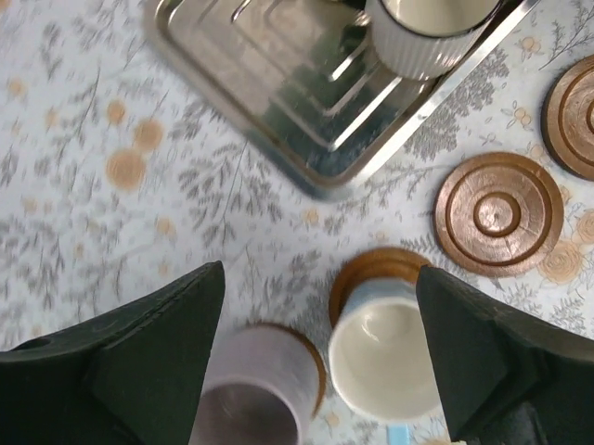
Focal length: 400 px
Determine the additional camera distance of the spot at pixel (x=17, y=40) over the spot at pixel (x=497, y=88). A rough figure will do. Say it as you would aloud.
seven centimetres
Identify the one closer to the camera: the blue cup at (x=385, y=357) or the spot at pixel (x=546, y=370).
the spot at pixel (x=546, y=370)
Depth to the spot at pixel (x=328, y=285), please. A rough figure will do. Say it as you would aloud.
thirty-seven centimetres
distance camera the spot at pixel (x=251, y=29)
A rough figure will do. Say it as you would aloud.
thirty-seven centimetres
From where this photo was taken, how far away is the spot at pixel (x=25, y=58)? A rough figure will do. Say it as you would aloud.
forty-one centimetres
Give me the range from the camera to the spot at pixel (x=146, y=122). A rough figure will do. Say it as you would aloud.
thirty-nine centimetres
